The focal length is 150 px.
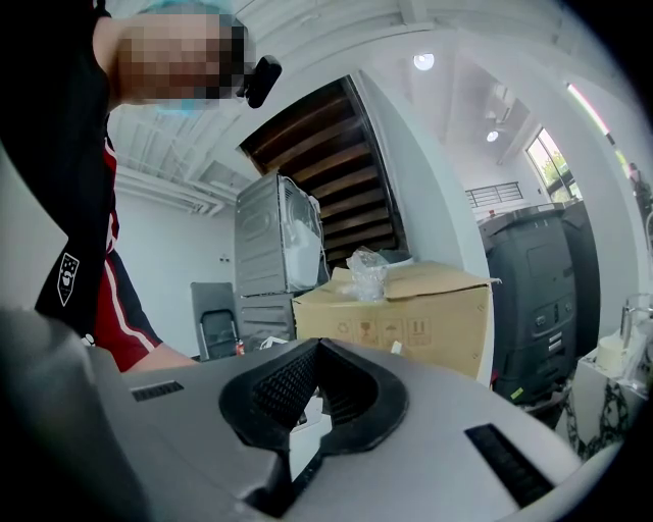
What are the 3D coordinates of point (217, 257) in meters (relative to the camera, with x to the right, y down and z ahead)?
(-1.713, -0.062, 2.201)

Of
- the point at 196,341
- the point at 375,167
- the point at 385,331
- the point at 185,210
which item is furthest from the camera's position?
the point at 185,210

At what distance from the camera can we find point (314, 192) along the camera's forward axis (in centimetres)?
182.0

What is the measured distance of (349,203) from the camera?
6.101ft

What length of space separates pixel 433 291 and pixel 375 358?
11.51 inches

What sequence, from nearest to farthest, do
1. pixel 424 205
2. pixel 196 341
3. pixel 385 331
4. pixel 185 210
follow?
pixel 385 331 → pixel 424 205 → pixel 196 341 → pixel 185 210

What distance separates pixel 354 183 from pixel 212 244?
7.478ft

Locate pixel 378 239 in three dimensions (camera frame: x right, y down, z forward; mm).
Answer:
(807, -333, 2226)

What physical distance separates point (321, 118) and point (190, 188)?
185.9 cm

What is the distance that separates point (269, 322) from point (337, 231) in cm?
165.0

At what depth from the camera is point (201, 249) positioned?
1.99m

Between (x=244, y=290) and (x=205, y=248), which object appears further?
(x=205, y=248)

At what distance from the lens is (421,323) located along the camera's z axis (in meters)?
0.29

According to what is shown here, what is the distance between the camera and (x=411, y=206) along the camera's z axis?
1.14 m

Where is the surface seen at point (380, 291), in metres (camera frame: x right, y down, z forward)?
(0.176, 0.094, 0.466)

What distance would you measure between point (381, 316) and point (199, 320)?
2199 mm

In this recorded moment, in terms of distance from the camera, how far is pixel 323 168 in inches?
60.71

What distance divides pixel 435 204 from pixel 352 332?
65.1 cm

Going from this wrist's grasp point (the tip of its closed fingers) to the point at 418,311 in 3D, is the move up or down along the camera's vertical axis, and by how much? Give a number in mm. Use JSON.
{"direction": "down", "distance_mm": 55}

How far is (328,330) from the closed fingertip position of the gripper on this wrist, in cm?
32.5

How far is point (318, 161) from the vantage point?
1.57 metres

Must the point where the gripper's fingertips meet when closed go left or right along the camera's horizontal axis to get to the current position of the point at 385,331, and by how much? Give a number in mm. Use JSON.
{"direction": "right", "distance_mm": 149}

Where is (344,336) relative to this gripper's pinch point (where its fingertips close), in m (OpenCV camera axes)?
(0.060, 0.145, 0.271)

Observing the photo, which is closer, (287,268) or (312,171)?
(287,268)

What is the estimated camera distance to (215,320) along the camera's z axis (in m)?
1.75

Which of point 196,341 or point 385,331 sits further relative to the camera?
point 196,341

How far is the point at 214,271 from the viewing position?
2118mm
